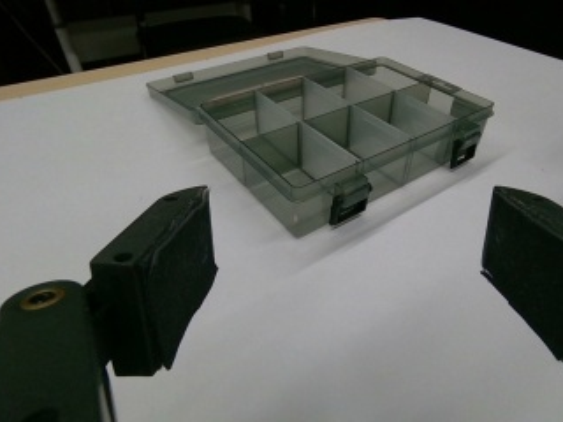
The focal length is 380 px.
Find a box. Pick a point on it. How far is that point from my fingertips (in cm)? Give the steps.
Where the fingertips would meet: pixel (359, 218), depth: about 11.2 cm
Box: pixel (335, 125), depth: about 29.5 cm
Forward = object depth - fingertip depth = 29.5 - 11.2 = 18.3 cm
Right of the fingertips: about -0.3 cm
Down from the fingertips: about -6.8 cm
Total distance = sqrt(forward^2 + right^2 + down^2) = sqrt(18.3^2 + (-0.3)^2 + (-6.8)^2) = 19.5 cm
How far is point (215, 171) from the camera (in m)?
0.292
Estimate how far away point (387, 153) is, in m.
0.245
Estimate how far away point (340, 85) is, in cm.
36.3
